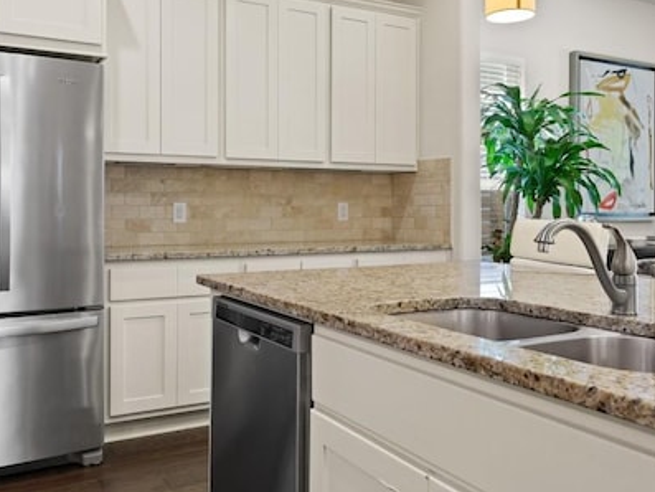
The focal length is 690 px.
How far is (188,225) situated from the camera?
13.3 ft

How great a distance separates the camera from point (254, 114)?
3921 mm

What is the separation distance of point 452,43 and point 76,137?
7.69 feet

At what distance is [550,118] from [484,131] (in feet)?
1.82

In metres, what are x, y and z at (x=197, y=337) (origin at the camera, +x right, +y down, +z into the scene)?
(-0.66, 0.46, 3.54)

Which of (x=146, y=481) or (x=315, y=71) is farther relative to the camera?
(x=315, y=71)

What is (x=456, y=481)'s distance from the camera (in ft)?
3.78

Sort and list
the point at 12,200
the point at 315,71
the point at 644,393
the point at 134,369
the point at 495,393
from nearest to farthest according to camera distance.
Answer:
the point at 644,393 < the point at 495,393 < the point at 12,200 < the point at 134,369 < the point at 315,71

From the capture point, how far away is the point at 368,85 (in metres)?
4.28

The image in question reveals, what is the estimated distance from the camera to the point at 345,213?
463cm

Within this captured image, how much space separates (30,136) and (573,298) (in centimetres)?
227

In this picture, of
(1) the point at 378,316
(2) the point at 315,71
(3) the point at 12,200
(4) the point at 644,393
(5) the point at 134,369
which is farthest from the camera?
(2) the point at 315,71

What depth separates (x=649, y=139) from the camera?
6.08m

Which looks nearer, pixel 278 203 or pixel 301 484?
pixel 301 484

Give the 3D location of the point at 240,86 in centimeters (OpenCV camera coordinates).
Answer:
(-49, -90, 386)

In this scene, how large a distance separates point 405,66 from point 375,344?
11.0ft

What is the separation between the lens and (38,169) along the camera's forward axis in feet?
9.61

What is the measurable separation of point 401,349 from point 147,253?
2.36m

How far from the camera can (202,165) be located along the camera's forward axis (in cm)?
399

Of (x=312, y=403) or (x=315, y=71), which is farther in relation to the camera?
(x=315, y=71)

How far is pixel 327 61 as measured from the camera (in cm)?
414

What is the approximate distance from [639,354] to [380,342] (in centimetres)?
52

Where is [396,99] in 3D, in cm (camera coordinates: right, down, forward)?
(45, -94, 440)
